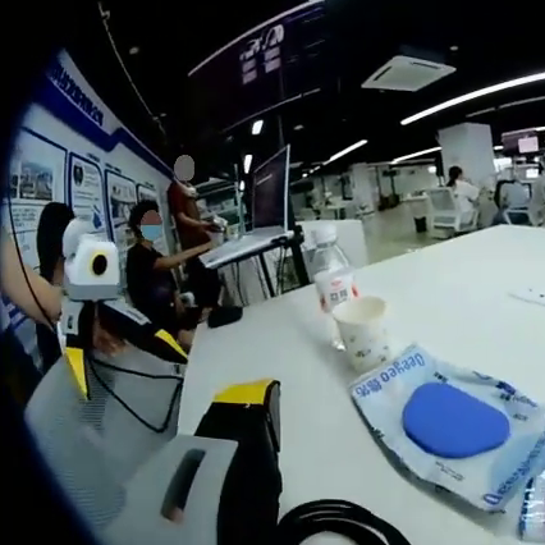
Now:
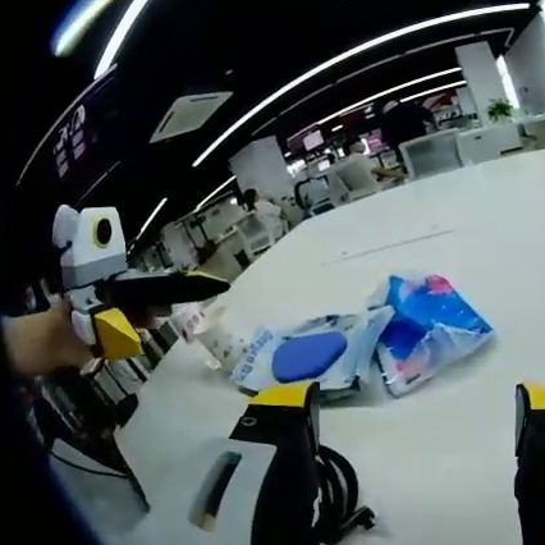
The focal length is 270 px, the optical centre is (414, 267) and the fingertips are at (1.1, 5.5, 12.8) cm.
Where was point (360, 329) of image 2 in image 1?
[533, 432]
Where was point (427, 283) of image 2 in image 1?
out of view
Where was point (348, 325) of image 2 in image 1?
[521, 414]
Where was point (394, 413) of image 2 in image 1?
out of view
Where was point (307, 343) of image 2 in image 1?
[460, 404]
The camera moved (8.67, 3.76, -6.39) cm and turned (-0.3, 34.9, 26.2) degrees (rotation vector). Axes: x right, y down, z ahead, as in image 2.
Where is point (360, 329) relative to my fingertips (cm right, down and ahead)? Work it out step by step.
In image 1: (533, 432)
Lens distortion: too large to triangulate
Depth ~ 28.5 cm
Right of the camera ~ -5.9 cm
Down from the camera ~ 6.8 cm
From the fingertips = (right, down, depth) - fingertips = (-5.9, 6.8, 28.5) - (1.1, 5.5, 12.8) = (-7.0, 1.3, 15.7) cm
Between the fingers? no
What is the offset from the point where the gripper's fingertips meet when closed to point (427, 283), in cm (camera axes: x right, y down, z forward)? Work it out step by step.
In image 1: out of view, so can't triangulate
Depth ~ 31.8 cm
Right of the camera = (x - centre x) * depth / focal length = (427 - 414) * 31.8 / 270 = 1.5 cm
Down from the camera = (y - centre y) * depth / focal length = (283 - 267) * 31.8 / 270 = 1.9 cm
From the fingertips = (right, down, depth) - fingertips = (1.5, 1.9, 31.8) - (1.1, 5.5, 12.8) = (0.4, -3.6, 19.0) cm
Between the fingers? no
